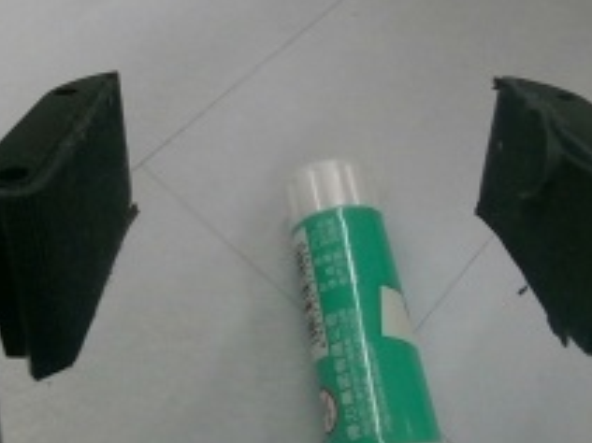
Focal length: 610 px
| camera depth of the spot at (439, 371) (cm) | 16 |
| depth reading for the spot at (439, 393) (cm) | 16 |
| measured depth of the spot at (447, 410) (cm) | 16 |
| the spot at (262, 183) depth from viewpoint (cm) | 18 |
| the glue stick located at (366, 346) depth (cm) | 14 |
